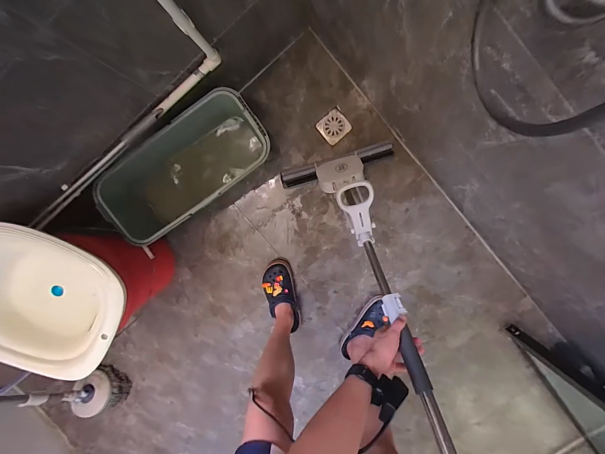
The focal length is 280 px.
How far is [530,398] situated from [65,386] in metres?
1.837

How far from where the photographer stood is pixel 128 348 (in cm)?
118.9

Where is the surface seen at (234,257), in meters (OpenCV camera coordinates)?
(-0.255, 0.113, 1.051)

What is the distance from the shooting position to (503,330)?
42.30 inches

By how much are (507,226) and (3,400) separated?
1.765 meters

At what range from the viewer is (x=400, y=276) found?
1078 millimetres

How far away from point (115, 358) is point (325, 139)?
124.6 cm

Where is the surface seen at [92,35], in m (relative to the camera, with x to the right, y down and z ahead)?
(-0.346, -0.314, 0.464)

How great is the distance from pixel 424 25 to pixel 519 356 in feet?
3.946

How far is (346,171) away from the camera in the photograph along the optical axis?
919mm

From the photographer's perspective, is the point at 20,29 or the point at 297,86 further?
the point at 297,86

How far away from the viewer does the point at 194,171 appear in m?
1.006

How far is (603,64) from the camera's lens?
1.064ft

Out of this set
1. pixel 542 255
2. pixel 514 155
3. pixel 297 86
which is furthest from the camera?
pixel 297 86

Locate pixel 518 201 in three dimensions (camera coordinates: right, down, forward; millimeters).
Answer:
(518, -62, 678)

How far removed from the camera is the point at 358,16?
68.0cm

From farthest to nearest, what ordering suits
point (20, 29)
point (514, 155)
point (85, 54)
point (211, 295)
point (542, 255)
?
point (211, 295) > point (542, 255) > point (514, 155) > point (85, 54) > point (20, 29)

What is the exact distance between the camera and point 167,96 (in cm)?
72.7

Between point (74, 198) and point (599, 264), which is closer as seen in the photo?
point (599, 264)

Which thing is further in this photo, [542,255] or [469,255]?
[469,255]

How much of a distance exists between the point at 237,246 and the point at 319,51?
0.729 m

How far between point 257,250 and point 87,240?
1.684ft

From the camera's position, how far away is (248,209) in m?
1.034
